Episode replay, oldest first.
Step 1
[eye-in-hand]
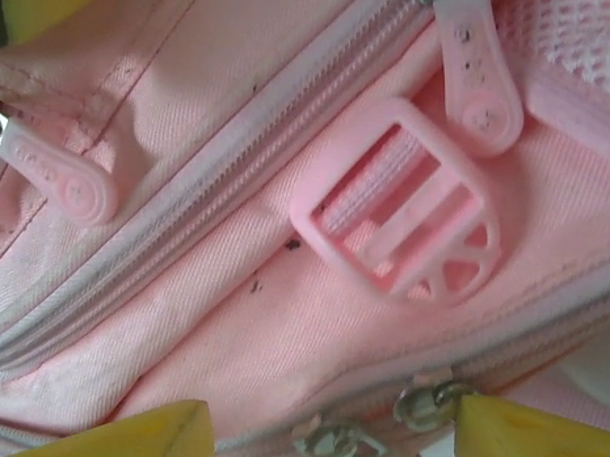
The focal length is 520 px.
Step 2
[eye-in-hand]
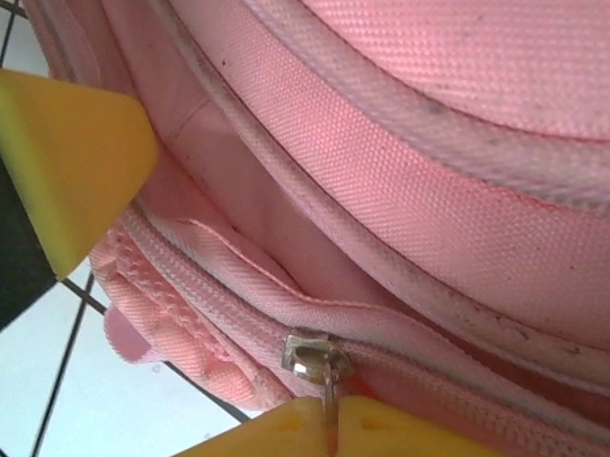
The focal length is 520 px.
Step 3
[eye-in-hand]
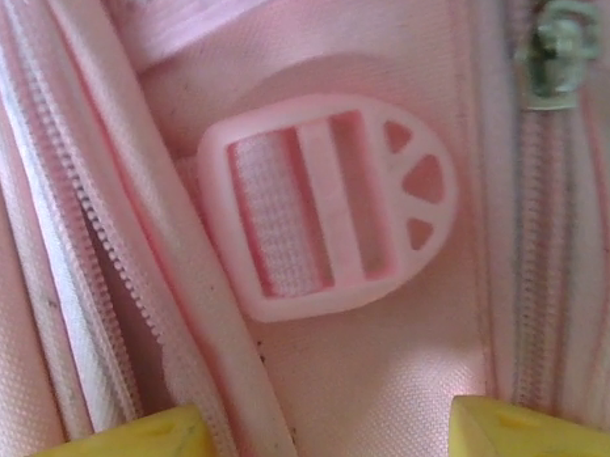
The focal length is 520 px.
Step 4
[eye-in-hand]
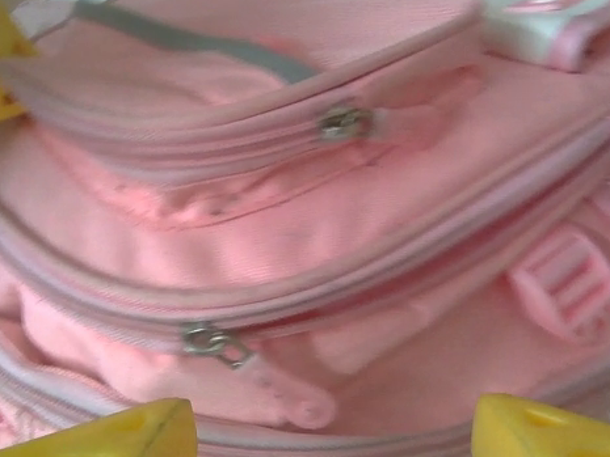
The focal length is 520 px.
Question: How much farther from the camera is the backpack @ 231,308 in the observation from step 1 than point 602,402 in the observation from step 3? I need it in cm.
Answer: 3.2 cm

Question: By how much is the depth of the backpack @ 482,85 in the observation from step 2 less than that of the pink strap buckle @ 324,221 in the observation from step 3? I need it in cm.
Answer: 3.3 cm

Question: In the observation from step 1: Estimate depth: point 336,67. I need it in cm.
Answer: 9.7 cm

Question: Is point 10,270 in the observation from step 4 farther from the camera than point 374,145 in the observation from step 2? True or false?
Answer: True

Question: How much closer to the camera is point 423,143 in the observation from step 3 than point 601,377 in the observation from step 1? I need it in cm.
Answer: 4.9 cm

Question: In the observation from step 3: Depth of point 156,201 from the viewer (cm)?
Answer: 9.0 cm

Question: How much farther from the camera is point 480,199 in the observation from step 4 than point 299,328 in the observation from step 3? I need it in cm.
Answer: 5.3 cm

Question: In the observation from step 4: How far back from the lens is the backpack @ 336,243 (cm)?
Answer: 14.1 cm

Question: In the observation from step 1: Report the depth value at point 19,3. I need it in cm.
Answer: 9.2 cm

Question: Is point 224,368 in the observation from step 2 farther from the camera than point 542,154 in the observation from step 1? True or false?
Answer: True

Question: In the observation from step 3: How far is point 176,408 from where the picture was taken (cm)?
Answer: 8.7 cm

